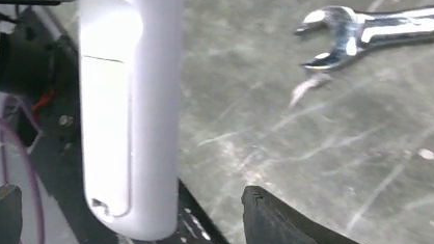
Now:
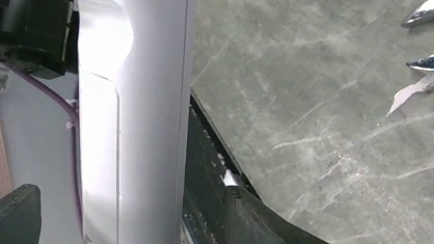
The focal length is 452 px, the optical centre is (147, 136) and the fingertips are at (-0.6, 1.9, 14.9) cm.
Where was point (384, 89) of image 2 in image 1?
[285, 87]
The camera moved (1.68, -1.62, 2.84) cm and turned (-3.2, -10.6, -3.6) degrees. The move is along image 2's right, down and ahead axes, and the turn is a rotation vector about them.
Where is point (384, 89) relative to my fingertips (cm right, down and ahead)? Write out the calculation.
Match in image 1: (285, 87)
Lens distortion: small
Without the rotation = (285, 87) rotated by (3.2, 10.6, 3.6) degrees = (389, 69)
Disparity in y = 69 - 89 = -20 px
Pixels from centre = 69 - 136 = -67 px
Depth = (focal length × move down - pixels from centre × move ahead) / disparity = (452 × (-1.62) - (-67) × 2.84) / (-20) = (-732.24 - (-190.28)) / (-20) = -541.96 / (-20) = 27.1 cm
Right of the camera ≈ 14.4 cm
Down from the camera ≈ -2.9 cm
Offset = (right, down, depth) - fingertips = (14.4, -2.9, 27.1) - (-0.6, 1.9, 14.9) = (15.0, -4.8, 12.2) cm
Would the fingertips close on that exact spot? no
